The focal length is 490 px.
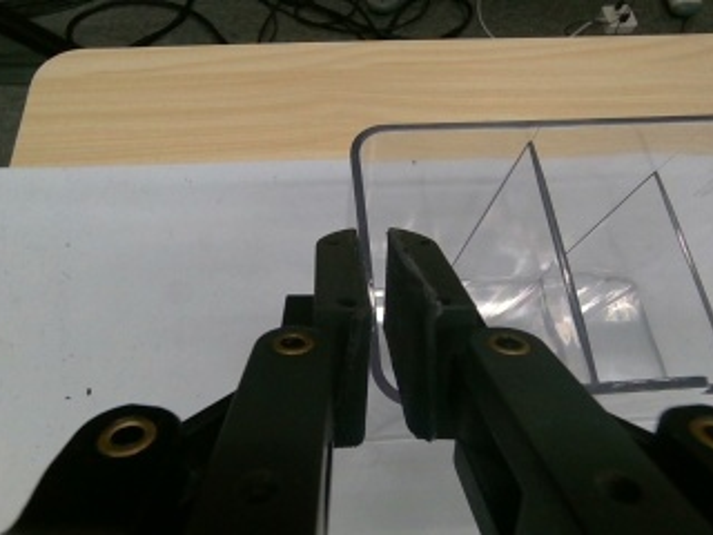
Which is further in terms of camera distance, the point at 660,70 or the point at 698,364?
the point at 660,70

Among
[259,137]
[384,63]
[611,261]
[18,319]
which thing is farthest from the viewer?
[384,63]

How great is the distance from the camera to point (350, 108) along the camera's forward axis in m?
0.265

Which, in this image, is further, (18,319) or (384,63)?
(384,63)

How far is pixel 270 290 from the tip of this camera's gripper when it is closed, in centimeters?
9.6

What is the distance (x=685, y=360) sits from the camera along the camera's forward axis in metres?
0.201

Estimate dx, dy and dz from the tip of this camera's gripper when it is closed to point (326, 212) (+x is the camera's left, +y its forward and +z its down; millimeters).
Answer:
(19, 103, -32)

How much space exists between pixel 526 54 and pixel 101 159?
0.246 meters

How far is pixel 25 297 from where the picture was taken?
19.2 cm

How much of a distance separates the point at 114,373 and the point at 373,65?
0.210m

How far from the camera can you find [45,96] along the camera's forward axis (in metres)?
0.256

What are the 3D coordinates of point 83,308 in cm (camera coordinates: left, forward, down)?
(11.1, 19.2, 1.7)

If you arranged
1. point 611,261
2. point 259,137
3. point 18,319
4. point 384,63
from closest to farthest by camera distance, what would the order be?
point 18,319
point 611,261
point 259,137
point 384,63

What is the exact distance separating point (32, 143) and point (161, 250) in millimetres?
110

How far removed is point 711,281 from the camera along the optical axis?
8.40 inches

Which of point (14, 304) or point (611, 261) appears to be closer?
point (14, 304)

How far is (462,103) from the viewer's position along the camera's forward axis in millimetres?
271

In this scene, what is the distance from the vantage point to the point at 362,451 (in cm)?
17.8

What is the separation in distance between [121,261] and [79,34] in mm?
1141

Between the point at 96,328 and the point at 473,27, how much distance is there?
1.169 metres

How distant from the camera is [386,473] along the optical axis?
0.176m

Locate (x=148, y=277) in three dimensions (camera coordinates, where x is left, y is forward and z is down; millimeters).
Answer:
(87, 199, 4)

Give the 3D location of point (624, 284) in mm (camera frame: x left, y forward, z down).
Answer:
(-116, 212, 7)

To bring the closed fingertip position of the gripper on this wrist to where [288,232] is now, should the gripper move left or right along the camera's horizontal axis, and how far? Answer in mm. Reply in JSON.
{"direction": "left", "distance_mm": 35}

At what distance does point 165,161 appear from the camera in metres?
0.245

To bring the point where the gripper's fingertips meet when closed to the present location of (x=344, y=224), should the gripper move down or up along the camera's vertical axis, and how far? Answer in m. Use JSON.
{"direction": "up", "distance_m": 0.027}

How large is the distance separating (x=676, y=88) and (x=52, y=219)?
1.108ft
